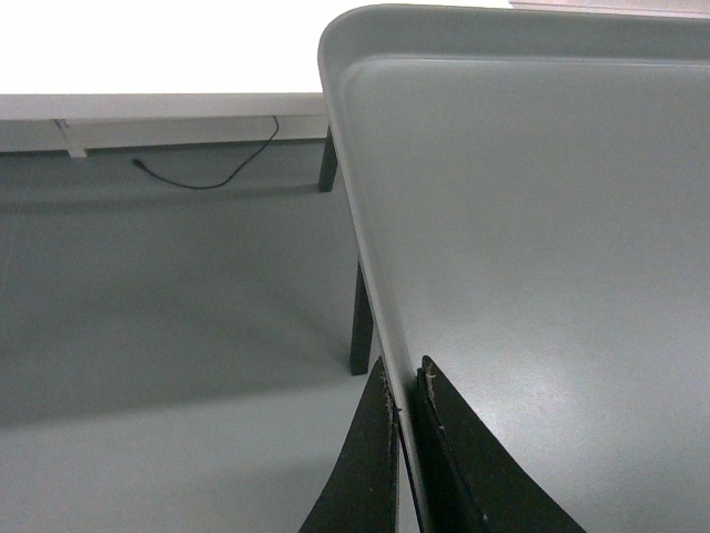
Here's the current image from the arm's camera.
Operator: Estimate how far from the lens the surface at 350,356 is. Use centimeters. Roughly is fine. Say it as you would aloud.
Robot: one hundred centimetres
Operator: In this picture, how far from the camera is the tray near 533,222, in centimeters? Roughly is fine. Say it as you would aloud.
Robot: thirteen centimetres
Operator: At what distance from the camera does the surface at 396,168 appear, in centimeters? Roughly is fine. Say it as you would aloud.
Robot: fourteen centimetres
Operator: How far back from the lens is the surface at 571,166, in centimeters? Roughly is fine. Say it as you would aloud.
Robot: fifteen centimetres
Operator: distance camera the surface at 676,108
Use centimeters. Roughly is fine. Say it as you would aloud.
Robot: eighteen centimetres
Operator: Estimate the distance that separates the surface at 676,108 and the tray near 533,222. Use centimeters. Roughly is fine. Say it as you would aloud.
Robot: ten centimetres
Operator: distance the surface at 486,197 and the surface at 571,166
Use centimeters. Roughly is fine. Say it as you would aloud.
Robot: four centimetres
